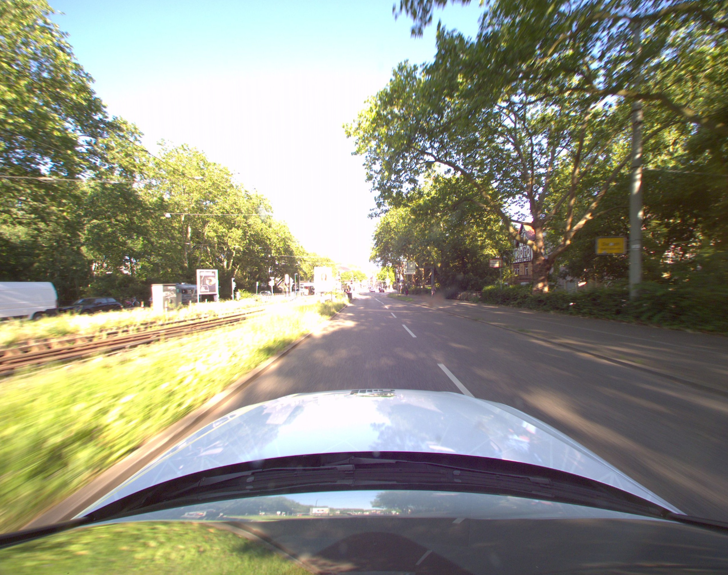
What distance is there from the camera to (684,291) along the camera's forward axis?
817 centimetres

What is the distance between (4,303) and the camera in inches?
551

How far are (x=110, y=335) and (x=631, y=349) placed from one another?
1673 cm

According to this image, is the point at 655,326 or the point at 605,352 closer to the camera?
the point at 605,352

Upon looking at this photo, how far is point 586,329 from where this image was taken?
893 centimetres

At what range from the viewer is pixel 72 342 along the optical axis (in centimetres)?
923

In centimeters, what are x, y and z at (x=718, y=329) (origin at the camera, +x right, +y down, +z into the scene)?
(949, 117, 739)

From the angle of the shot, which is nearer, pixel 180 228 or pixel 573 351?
pixel 573 351

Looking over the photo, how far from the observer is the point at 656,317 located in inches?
344

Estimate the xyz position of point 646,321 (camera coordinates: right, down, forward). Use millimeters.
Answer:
(9583, 1197, 9421)

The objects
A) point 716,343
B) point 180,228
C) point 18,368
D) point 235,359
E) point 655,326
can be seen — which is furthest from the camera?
point 180,228

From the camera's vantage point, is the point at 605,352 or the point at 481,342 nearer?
the point at 605,352

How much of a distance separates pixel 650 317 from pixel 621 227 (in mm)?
19391

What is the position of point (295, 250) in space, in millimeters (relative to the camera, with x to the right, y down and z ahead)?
(-20248, -9579, 75269)

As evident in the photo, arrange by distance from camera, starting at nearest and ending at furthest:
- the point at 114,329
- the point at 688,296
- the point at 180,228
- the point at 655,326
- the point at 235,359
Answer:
the point at 235,359
the point at 688,296
the point at 655,326
the point at 114,329
the point at 180,228

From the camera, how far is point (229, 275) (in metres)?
51.5

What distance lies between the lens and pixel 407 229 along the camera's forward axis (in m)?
30.5

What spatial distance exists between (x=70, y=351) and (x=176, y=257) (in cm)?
3133

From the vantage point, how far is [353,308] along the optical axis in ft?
68.2

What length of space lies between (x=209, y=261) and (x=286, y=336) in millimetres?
50282

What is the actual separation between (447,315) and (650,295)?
840 cm

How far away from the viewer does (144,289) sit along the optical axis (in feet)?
105

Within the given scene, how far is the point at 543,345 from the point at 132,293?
129 ft
